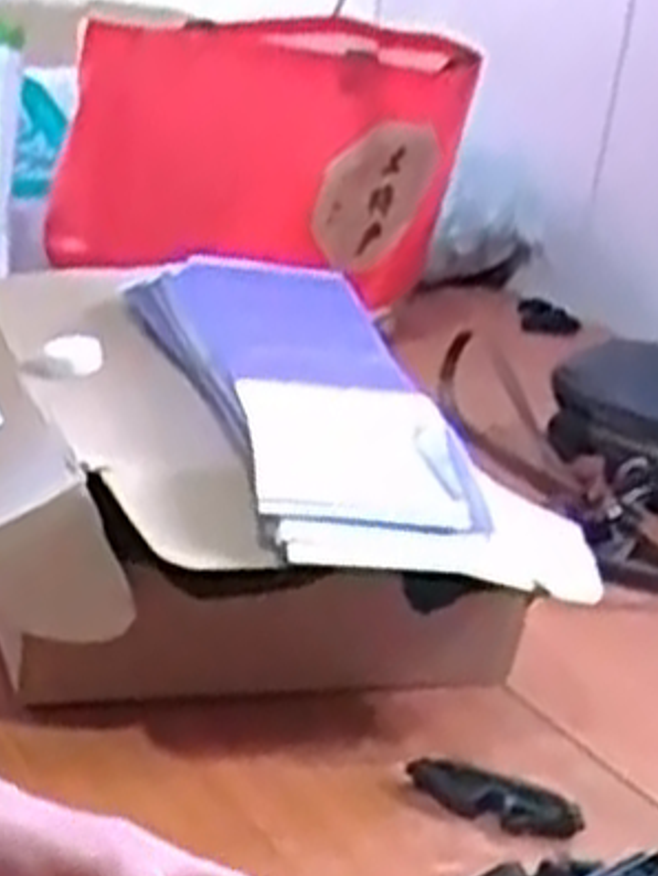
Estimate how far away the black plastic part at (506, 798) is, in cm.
73.8
